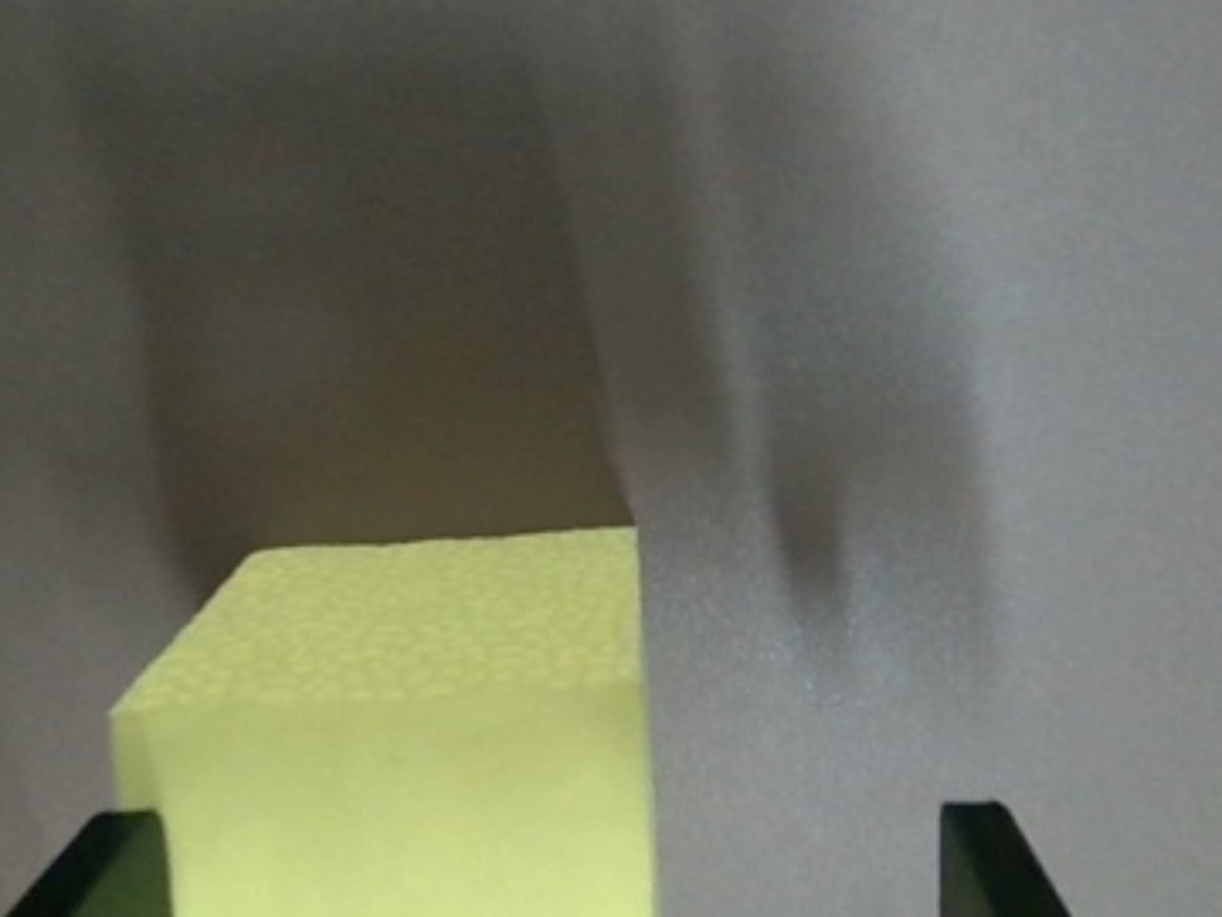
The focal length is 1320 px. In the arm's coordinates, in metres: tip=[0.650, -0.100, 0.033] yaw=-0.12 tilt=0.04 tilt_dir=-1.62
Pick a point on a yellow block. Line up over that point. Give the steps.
Yellow block: at (395, 850)
Where the gripper would land: (555, 823)
Gap right in the image ≈ -0.016 m
Gap up in the image ≈ 0.009 m (as if seen from straight overhead; perspective puts the point's pixel below the landing spot)
Image right, in the arm's axes = (cos(yaw), sin(yaw)) = (cos(-0.12), sin(-0.12)) = (0.993, -0.120)
Image up, in the arm's axes = (-sin(yaw), cos(yaw)) = (0.120, 0.993)
Move = gap right × image right + gap up × image up = -0.016 × (0.993, -0.120) + 0.009 × (0.120, 0.993) = (-0.015, 0.011) m
New position = tip + move = (0.650, -0.100) + (-0.015, 0.011) = (0.635, -0.089) m
Distance to move = √((-0.015)² + 0.011²) = 0.019 m
Lined up to begin with (within 0.02 m)? 0.019 < 0.02, so yes
